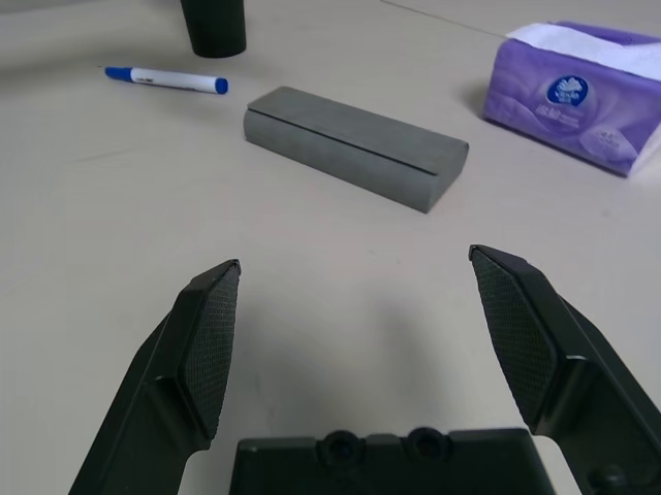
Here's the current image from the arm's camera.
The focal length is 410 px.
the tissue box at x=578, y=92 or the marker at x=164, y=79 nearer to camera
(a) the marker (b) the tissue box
b
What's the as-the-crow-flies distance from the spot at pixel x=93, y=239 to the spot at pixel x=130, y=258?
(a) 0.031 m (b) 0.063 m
a
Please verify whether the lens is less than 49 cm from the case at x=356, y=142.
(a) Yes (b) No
a
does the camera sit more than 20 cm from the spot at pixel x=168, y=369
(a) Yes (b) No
b
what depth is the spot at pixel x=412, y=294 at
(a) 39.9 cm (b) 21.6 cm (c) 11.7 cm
b
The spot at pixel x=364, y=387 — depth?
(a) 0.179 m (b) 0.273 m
a
